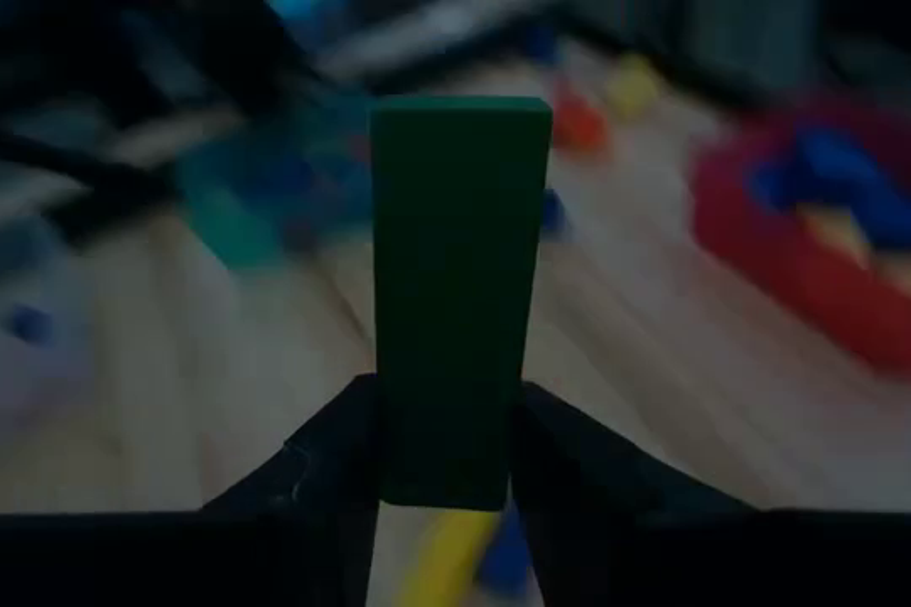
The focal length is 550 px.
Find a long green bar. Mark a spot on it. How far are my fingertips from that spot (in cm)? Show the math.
Where the fingertips would meet: at (448, 399), depth ≈ 10.9 cm
Long green bar: at (461, 145), depth ≈ 7.8 cm
Ahead = object depth - fingertip depth = 7.8 - 10.9 = -3.1 cm
Right of the fingertips ≈ -0.1 cm
Down from the fingertips ≈ -4.1 cm
Straight-line distance = √(ahead² + right² + down²) = √((-3.1)² + (-0.1)² + (-4.1)²) = 5.1 cm
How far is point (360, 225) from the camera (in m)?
0.477
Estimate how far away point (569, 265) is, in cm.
40.8
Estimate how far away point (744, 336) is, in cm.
34.1
